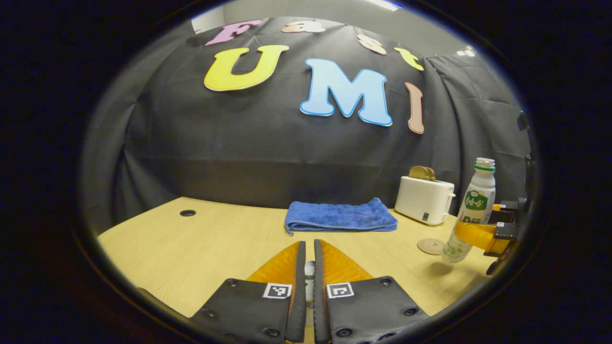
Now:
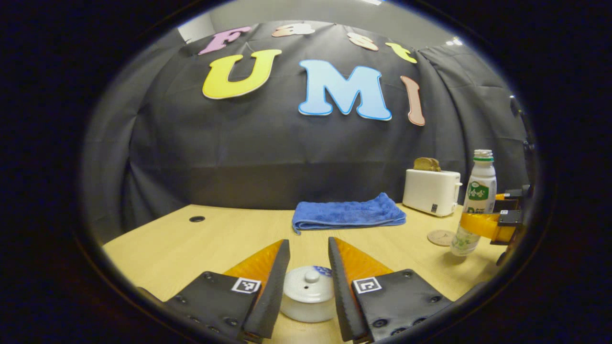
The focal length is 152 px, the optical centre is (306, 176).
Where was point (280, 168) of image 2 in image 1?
[276, 167]
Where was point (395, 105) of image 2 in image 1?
[396, 112]
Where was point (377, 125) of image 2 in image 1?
[377, 130]
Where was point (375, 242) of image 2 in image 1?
[365, 247]
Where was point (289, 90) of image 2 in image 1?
[293, 87]
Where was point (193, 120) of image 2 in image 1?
[192, 111]
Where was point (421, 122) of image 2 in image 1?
[421, 130]
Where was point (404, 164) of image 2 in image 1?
[399, 171]
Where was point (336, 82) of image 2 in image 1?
[340, 84]
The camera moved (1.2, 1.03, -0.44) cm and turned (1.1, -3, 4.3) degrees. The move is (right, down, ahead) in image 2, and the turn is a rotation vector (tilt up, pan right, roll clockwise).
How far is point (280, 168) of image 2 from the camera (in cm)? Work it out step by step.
In image 1: (276, 167)
Lens distortion: small
Without the rotation = (276, 167) rotated by (-1.1, 3, -4.3) degrees = (284, 172)
Parallax in x = 284 − 280 = 4 px, too small to triangulate
Depth ≈ 51.2 cm
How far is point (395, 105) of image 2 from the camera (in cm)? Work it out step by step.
In image 1: (396, 112)
Lens distortion: too large to triangulate
Depth ≈ 52.6 cm
